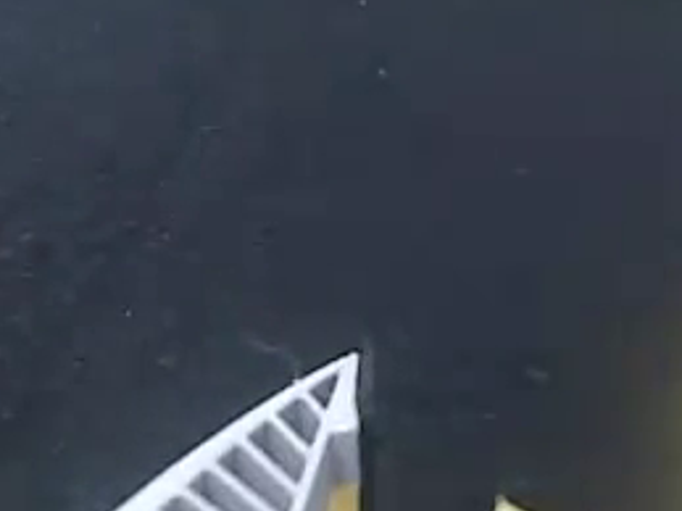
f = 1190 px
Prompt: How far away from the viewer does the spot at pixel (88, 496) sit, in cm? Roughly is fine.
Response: 24 centimetres

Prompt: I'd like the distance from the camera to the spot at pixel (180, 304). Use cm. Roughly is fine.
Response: 28 centimetres

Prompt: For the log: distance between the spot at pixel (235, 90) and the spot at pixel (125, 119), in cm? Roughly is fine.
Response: 3 centimetres

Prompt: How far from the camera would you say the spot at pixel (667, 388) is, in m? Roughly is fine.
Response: 0.28 metres

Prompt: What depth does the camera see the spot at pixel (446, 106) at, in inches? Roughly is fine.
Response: 14 inches

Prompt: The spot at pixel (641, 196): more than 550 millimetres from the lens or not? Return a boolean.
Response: false

